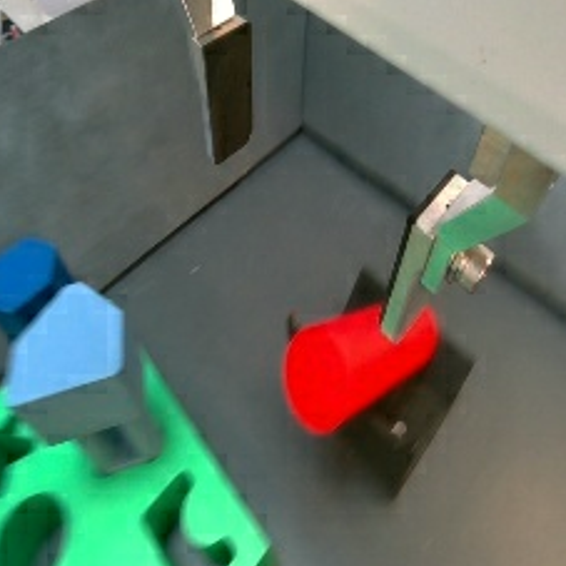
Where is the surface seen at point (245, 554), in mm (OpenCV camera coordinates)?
(-25, 135, 253)

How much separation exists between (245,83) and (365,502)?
0.26 metres

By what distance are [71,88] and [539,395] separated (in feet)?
1.70

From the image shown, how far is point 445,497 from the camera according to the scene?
0.31m

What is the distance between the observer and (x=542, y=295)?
0.40 meters

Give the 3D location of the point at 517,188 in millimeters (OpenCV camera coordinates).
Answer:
(51, -16, 85)

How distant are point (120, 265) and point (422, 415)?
338 millimetres

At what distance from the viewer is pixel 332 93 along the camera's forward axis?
532 millimetres

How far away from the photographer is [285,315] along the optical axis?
40.9 centimetres

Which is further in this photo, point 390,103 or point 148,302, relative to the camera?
point 390,103

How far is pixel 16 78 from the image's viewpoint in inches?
15.50

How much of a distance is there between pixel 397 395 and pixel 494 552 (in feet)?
0.37

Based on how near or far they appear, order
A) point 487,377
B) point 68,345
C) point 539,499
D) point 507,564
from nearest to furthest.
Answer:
point 68,345 → point 507,564 → point 539,499 → point 487,377

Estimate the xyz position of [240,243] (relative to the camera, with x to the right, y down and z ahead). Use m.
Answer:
(-0.050, -0.035, 0.464)

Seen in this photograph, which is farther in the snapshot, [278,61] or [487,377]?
[278,61]

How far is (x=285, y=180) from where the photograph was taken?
51.6 centimetres

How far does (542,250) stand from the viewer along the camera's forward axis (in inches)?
15.49

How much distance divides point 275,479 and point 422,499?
0.393ft

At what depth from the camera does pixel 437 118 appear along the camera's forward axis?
1.494 ft

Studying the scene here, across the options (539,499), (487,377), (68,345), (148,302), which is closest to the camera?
(68,345)

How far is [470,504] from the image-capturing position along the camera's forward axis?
0.31m

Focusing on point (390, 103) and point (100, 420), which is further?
point (390, 103)

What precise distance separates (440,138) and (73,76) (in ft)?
1.35
